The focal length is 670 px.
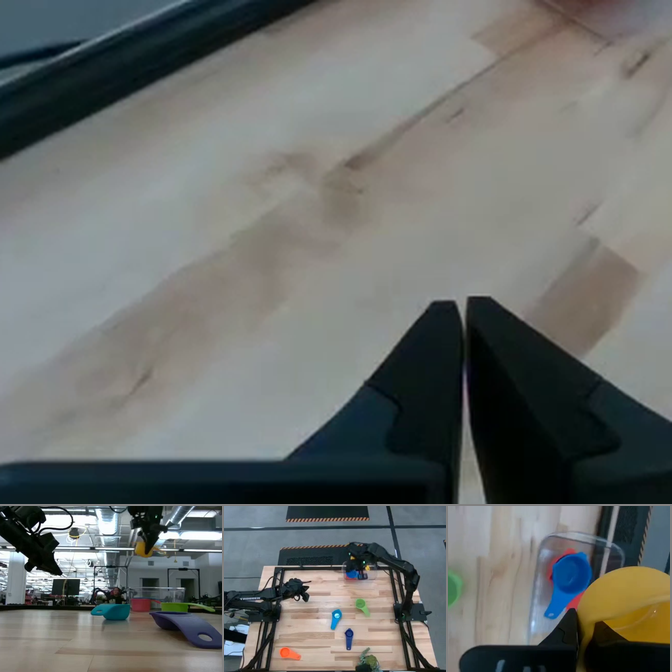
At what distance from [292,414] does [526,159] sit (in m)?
0.157

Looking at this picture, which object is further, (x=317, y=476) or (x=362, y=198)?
(x=362, y=198)

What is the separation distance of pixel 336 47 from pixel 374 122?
5.5 cm

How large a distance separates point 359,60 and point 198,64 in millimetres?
80

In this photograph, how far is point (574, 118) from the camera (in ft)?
1.038

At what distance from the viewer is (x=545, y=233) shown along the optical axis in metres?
0.280

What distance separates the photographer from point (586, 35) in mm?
351

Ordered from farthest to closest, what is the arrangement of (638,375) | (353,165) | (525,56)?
1. (525,56)
2. (353,165)
3. (638,375)

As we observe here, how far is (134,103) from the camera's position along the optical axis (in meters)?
0.316

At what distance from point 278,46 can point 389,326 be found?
16.5cm

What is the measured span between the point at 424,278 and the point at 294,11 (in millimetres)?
175

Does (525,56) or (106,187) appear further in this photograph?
(525,56)

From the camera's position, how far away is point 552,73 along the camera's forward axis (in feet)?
1.095

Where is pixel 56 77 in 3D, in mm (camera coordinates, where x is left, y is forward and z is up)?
(124, 304, 78)

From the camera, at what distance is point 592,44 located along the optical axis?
34.6 cm

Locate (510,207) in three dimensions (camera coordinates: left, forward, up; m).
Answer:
(-0.077, 0.287, 0.020)

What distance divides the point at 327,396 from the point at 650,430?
0.185 metres

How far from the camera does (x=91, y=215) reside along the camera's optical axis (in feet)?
0.926

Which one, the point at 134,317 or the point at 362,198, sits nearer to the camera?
the point at 134,317

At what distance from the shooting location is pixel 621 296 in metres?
0.263

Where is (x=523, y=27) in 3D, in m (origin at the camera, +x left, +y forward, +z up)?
(-0.103, 0.353, 0.123)

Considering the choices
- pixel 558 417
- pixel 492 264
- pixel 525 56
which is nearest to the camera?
pixel 558 417

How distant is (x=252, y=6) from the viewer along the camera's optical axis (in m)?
0.338
